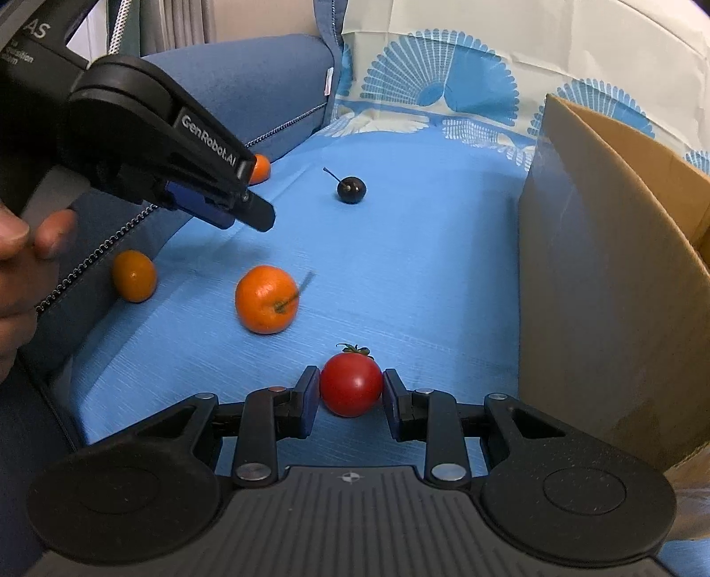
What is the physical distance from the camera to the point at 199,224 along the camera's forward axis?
29.2 cm

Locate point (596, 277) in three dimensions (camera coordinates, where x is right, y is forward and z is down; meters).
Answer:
(0.103, 0.112, -0.009)

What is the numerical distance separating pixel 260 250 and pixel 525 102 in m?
0.493

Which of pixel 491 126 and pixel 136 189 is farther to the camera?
pixel 491 126

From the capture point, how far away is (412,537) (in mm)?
40

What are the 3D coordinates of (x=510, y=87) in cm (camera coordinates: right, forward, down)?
(26.5, 42.3, -35.2)

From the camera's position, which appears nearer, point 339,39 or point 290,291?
point 290,291

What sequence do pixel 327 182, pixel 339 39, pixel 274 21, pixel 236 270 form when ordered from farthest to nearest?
pixel 274 21, pixel 339 39, pixel 327 182, pixel 236 270

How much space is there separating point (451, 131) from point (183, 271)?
1.540ft

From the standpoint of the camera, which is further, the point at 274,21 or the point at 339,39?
the point at 274,21

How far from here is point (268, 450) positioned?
0.065m

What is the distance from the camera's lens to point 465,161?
0.393m

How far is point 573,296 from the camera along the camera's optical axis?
13.3 cm

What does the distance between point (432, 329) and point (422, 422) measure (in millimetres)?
119

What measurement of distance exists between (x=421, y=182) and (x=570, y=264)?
0.763 feet

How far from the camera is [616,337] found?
8.7cm

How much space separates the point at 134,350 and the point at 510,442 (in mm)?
222

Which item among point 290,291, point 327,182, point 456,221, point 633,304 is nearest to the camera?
point 633,304

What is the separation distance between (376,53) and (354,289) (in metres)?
0.474

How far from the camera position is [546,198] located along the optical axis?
0.707 feet

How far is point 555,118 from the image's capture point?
210mm

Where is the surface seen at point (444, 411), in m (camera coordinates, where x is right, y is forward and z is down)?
(0.025, 0.084, 0.031)

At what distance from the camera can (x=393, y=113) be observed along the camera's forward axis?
52.0cm
